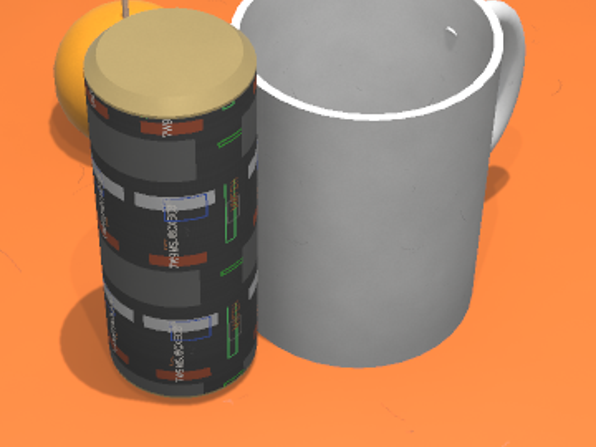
The estimated depth of the can seen at 176,197 from the camera is 19.6 in.
The estimated depth of the spot at 418,184 from the camera is 20.6 in.
The estimated depth of the mug seen at 373,182 from the camera is 20.4 in.
The estimated depth of the spot at 474,111 from the camera is 20.4 in.
The estimated depth of the spot at 199,383 from the camera is 21.9 in.
The estimated depth of the spot at 88,278 from the camera is 24.0 in.
From the viewpoint of this photo, the spot at 113,230 is 20.4 in away.
The distance between the camera and the spot at 370,302 comes out to 21.9 in.
